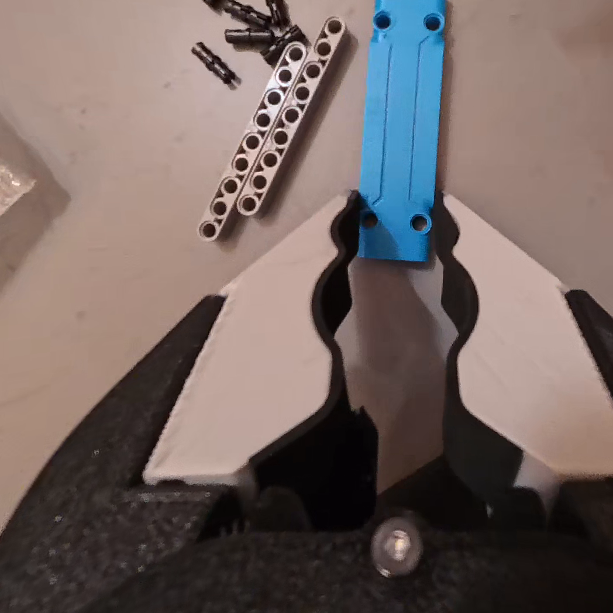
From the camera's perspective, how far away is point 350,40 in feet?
0.487

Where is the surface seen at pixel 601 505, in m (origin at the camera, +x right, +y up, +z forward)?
(0.038, -0.025, 0.057)

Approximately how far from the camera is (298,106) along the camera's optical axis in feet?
0.493

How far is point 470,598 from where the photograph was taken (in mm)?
50

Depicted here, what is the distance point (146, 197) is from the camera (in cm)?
17.5

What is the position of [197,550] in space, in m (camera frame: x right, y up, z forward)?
(-0.010, -0.025, 0.059)

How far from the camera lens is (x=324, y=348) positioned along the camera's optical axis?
84 millimetres

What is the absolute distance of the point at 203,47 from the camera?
0.520 ft

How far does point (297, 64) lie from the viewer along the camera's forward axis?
14.7cm

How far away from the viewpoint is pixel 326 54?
151 mm

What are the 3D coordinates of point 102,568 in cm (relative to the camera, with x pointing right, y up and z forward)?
(-2.1, -2.8, 6.4)

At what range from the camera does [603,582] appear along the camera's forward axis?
4.8 centimetres
